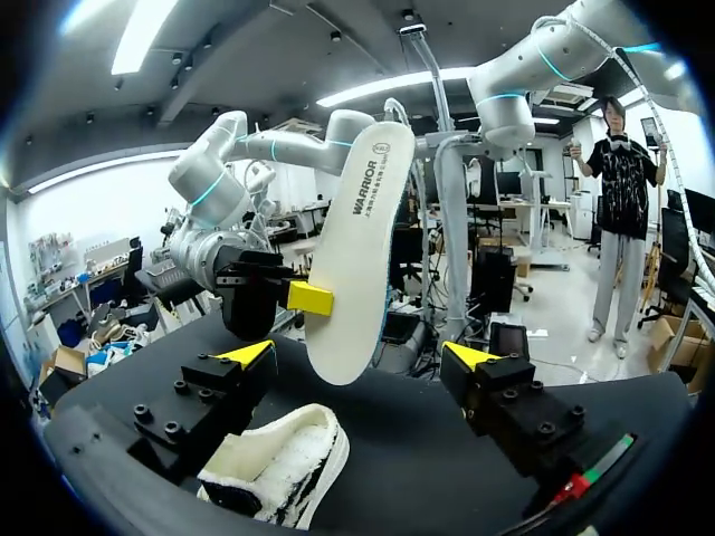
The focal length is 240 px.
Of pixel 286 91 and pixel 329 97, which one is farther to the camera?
pixel 286 91

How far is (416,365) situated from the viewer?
3.643 feet

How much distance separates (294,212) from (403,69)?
4.33 metres

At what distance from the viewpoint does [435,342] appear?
123.2 centimetres

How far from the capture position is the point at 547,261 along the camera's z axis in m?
2.38

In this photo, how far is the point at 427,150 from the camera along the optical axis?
2.829 ft

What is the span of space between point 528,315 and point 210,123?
5.79 meters

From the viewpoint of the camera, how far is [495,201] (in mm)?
822

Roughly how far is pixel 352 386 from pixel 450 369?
0.27 m

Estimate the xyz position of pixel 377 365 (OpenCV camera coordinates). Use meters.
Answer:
(0.088, 0.528, 1.117)

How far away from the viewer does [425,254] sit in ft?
3.60

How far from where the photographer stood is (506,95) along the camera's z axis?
1.040ft

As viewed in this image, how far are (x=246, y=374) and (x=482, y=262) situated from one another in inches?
55.61

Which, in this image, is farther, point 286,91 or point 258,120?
point 258,120

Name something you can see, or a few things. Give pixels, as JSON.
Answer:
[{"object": "shoe", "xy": [280, 470]}]

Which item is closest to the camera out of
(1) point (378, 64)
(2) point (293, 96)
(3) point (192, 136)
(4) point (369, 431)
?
(4) point (369, 431)

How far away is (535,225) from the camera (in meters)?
2.65

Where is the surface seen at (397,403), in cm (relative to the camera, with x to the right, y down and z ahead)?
(5.0, 19.2, 27.5)
